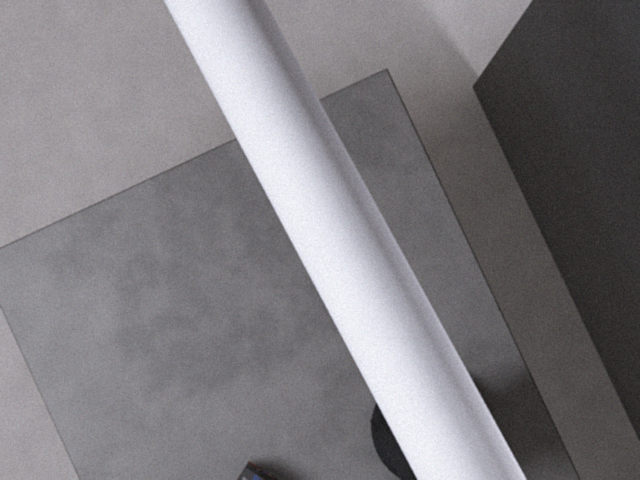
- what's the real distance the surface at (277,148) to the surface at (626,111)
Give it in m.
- The Euclidean distance from the surface at (277,148) to the surface at (626,111) measures 0.6 m.
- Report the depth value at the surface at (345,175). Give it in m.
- The surface at (345,175) lies at roughly 1.3 m from the camera.
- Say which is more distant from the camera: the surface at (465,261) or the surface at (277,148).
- Of the surface at (465,261) and the surface at (277,148), the more distant from the viewpoint is the surface at (465,261).
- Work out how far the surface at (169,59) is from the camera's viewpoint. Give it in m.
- In camera coordinates, the surface at (169,59) has a depth of 2.7 m.
